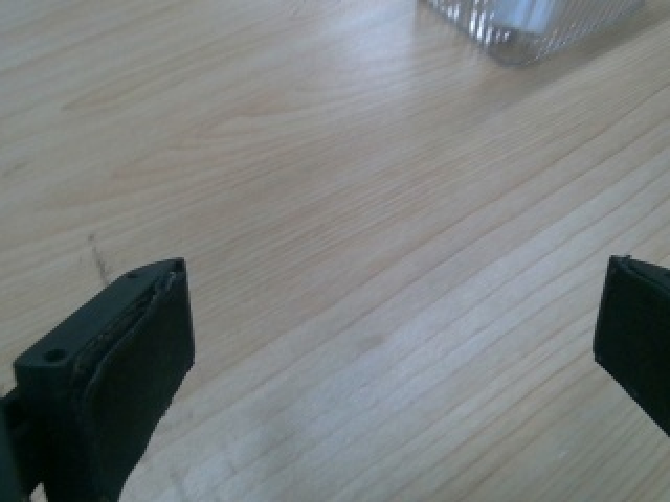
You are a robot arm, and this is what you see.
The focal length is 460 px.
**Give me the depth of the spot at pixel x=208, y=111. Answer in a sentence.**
The spot at pixel x=208, y=111 appears at a camera distance of 216mm.

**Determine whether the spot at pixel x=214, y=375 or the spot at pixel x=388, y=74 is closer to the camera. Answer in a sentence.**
When the spot at pixel x=214, y=375 and the spot at pixel x=388, y=74 are compared by distance to the camera, the closer is the spot at pixel x=214, y=375.

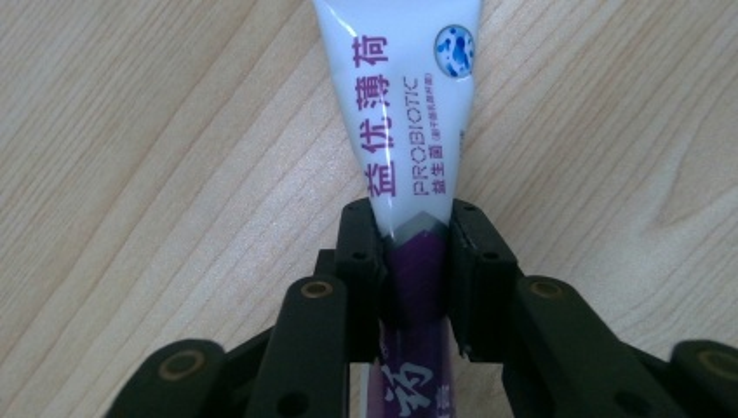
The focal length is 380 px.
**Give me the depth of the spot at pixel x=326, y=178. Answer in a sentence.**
The spot at pixel x=326, y=178 appears at a camera distance of 116mm.

